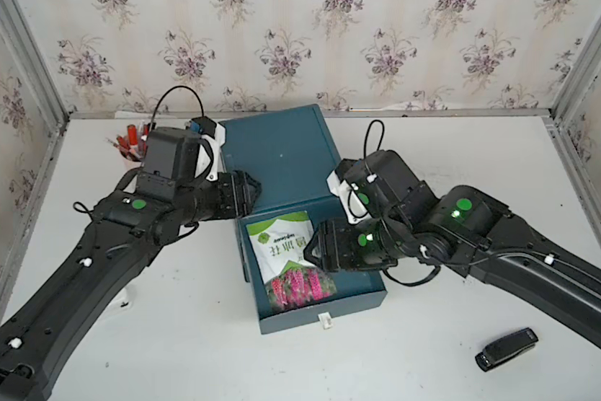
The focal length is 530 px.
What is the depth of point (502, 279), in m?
0.501
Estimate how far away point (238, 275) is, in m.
0.818
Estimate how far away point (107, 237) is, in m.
0.542
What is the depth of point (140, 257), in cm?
55.5
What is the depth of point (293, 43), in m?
1.130
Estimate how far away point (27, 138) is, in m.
1.132
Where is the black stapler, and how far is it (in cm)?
(516, 343), 83.7 cm
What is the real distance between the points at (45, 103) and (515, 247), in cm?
106.2
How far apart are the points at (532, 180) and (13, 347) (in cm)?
100.9
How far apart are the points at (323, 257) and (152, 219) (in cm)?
22.4
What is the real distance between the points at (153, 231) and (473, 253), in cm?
33.1
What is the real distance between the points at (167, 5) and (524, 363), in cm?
91.8
